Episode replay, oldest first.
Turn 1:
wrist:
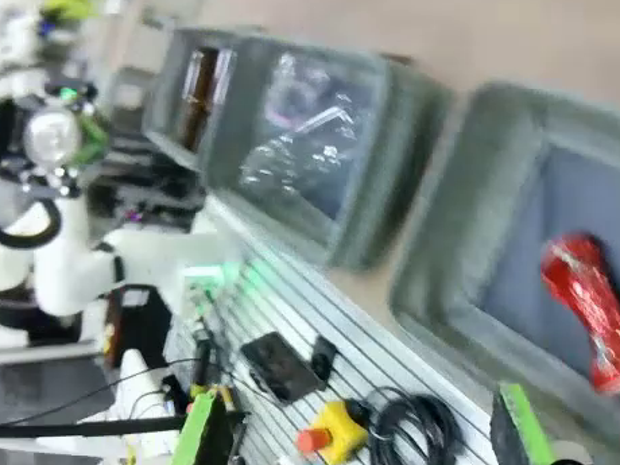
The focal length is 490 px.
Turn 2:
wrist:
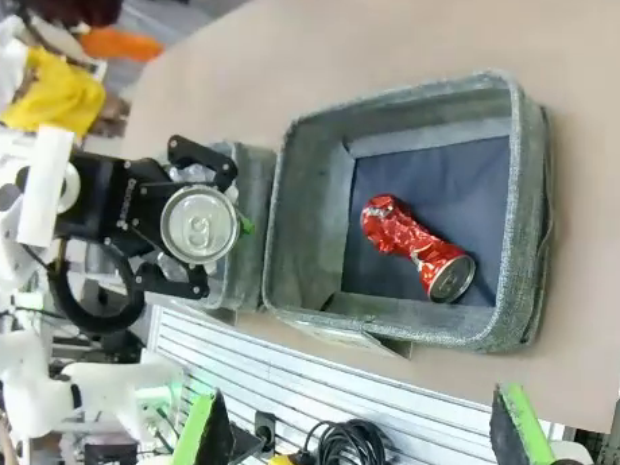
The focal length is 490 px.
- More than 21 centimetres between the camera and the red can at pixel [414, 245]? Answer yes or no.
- Yes.
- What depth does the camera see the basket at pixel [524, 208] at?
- 34.5 centimetres.
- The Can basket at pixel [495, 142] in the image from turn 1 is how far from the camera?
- 40.4 centimetres.
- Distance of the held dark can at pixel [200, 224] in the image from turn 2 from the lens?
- 35.2 centimetres.
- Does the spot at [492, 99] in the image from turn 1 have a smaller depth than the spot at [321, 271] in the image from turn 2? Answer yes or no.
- Yes.
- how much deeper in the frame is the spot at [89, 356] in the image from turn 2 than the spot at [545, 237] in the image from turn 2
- 205.2 centimetres.
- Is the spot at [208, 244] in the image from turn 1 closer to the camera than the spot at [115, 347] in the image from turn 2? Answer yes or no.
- Yes.
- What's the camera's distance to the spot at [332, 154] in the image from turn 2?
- 58.9 centimetres.
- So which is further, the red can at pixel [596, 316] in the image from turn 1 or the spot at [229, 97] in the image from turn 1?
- The spot at [229, 97] in the image from turn 1.
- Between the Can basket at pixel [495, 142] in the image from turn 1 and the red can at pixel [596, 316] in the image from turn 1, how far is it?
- 17.7 centimetres.
